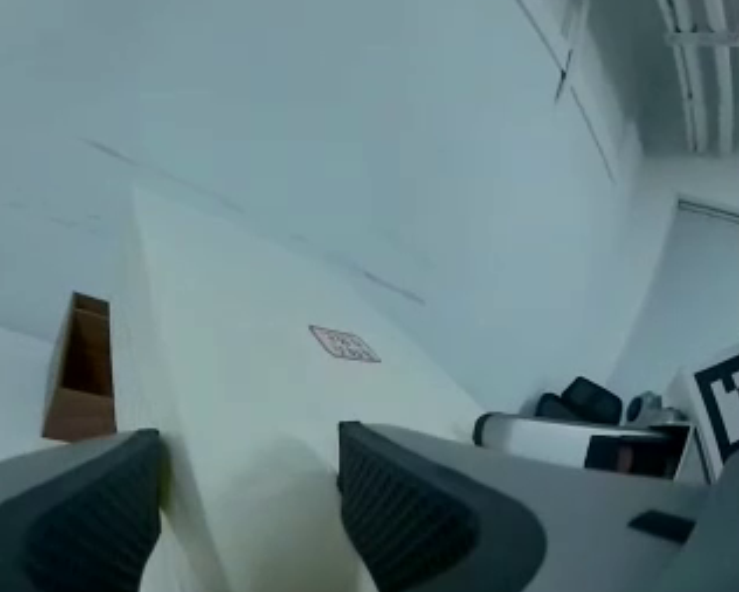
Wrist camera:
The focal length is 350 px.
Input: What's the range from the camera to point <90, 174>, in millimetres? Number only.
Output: 478
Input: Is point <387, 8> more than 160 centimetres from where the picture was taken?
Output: No.
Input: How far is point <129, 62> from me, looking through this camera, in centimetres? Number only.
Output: 44.9
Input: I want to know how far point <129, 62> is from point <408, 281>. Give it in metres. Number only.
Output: 0.898
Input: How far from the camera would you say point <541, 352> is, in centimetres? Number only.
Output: 187.2
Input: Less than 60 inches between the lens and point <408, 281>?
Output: Yes.
